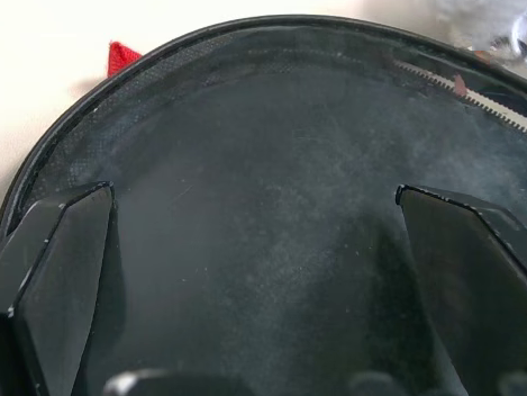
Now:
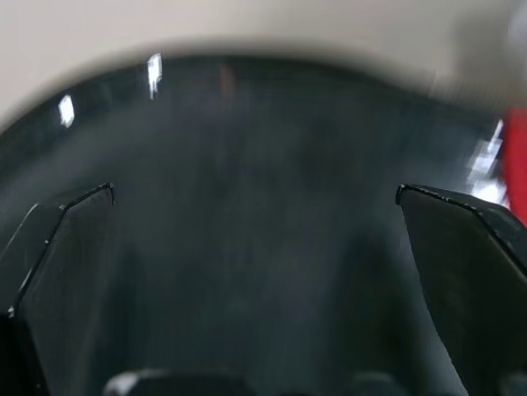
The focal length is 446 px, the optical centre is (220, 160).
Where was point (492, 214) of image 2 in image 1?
on the gripper
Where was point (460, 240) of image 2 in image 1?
on the gripper
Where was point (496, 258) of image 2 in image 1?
on the gripper
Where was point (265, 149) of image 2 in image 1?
[370, 142]
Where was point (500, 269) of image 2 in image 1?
on the gripper
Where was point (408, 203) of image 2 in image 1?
on the gripper
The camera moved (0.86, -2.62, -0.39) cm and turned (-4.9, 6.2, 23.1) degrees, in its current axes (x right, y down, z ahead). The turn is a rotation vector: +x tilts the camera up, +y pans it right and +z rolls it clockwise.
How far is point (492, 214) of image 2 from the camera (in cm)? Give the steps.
Same point in image 1: it moves with the camera, so can't triangulate
Depth ≈ 7.5 cm
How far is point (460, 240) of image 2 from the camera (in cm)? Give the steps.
Same point in image 1: it moves with the camera, so can't triangulate
Depth ≈ 7.8 cm
